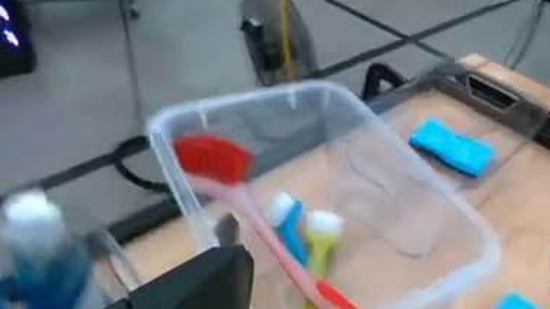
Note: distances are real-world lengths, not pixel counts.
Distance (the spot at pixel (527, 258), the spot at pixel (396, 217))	0.18m.
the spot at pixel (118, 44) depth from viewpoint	2.64m.
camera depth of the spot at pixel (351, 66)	2.56m.
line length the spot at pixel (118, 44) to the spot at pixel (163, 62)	0.31m.
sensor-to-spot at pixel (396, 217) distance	0.44m.
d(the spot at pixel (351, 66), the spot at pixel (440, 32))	0.82m.
